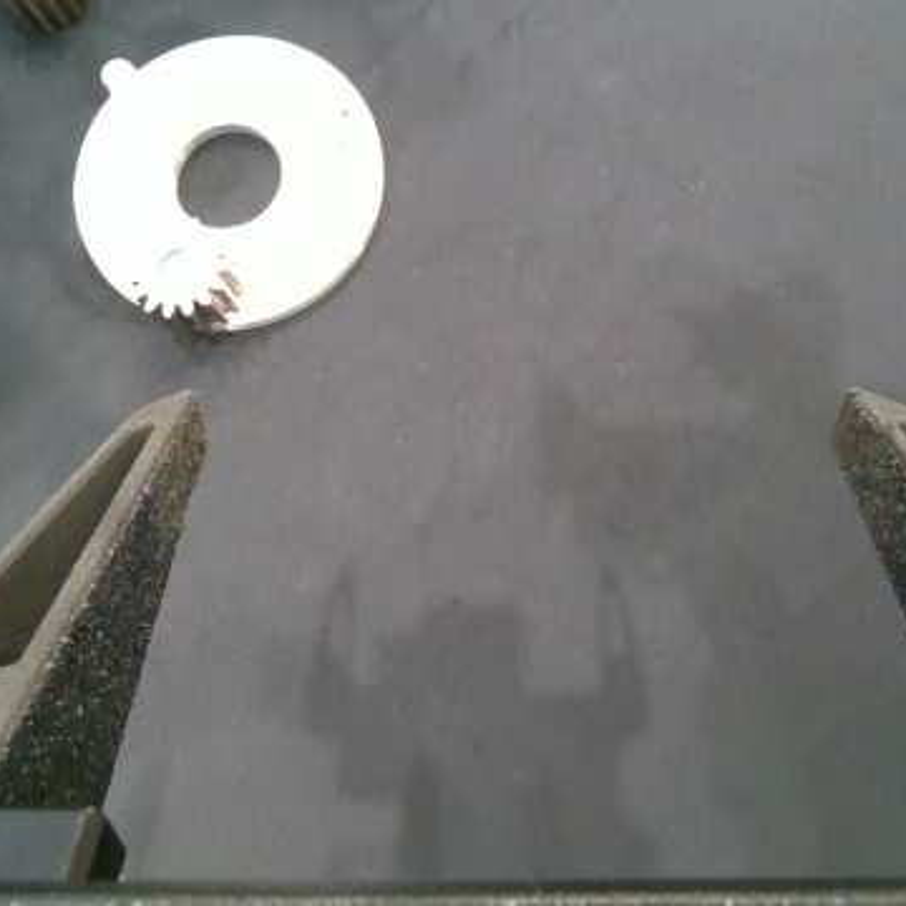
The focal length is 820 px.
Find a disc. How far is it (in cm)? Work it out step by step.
Location: (313, 195)
Edges: (74, 183), (383, 183)
Span in pixels = 383 - 74 = 309 px
Real span ≈ 13.8 cm
Distance from the camera = focal length × real span / span in pixels = 820 × 13.8 / 309 = 36.6 cm
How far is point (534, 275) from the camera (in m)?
0.352
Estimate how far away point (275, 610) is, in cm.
33.5
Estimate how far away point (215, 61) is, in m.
0.368
